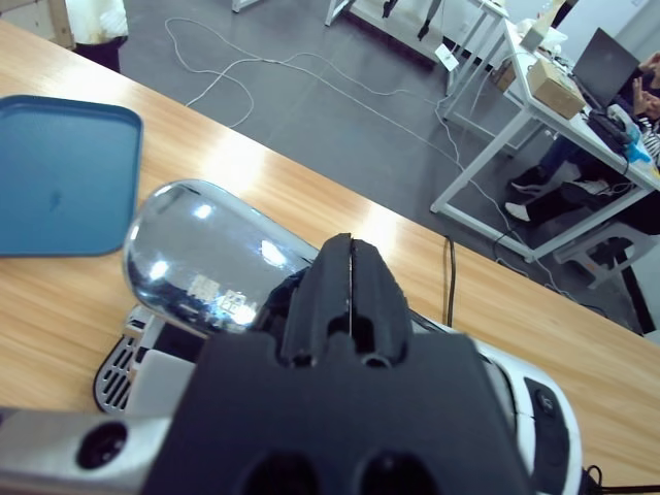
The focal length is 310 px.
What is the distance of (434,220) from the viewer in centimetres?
181.0

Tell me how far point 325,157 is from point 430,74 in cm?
198.5

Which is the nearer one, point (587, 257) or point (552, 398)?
point (552, 398)

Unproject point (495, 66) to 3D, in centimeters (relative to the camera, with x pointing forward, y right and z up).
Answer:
(322.3, 166.2, 208.1)

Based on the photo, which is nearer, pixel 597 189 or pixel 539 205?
pixel 597 189

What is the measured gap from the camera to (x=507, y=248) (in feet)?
6.36

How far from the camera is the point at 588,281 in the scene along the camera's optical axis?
2.12 metres

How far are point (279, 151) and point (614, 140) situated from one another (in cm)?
155.4

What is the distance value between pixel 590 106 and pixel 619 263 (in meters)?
1.06

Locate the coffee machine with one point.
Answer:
(197, 259)

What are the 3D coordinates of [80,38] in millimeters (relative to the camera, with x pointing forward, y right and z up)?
(1080, -949, 824)

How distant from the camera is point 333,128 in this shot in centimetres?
190.2

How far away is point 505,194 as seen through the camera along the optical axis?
90.15 inches

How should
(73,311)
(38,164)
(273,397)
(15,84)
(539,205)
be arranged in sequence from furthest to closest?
(539,205) > (15,84) > (38,164) > (73,311) > (273,397)

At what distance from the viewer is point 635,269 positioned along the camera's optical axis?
2.31 m

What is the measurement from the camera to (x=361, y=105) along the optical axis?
2166mm

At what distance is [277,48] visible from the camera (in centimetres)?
214.9

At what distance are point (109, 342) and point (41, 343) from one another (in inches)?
1.97
